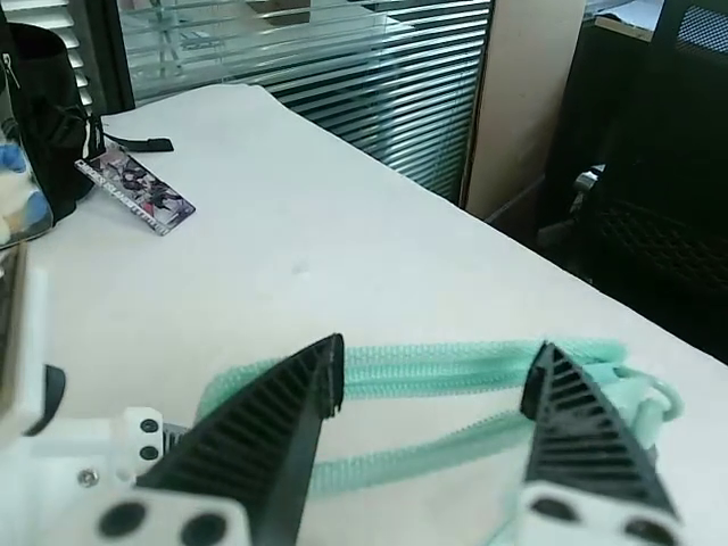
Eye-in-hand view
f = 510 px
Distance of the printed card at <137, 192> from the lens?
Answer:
Approx. 0.468 m.
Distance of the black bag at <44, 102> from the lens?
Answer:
Approx. 0.426 m.
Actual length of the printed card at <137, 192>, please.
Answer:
Approx. 0.095 m.
